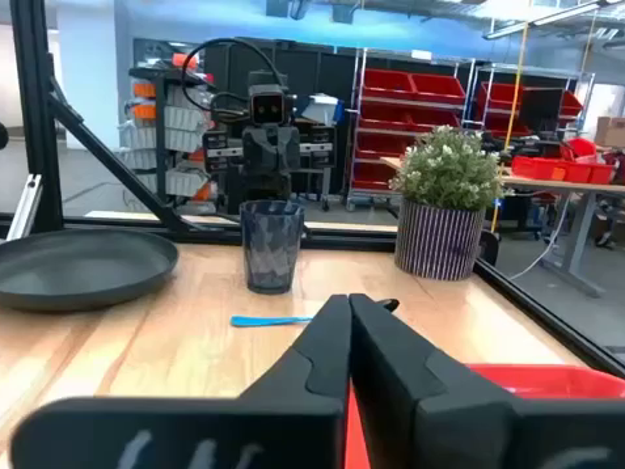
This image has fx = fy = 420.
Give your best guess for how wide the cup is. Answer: Close to 3.0 inches.
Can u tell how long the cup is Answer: Around 5.0 inches, longest side.
